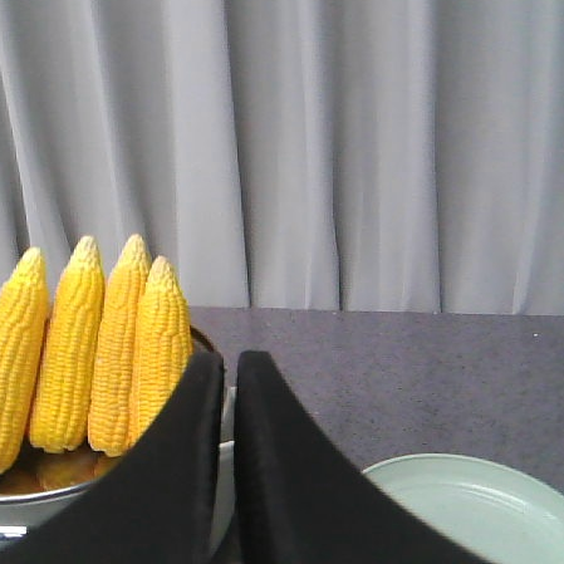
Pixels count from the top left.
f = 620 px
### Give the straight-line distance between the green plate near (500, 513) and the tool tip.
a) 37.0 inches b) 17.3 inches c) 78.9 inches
b

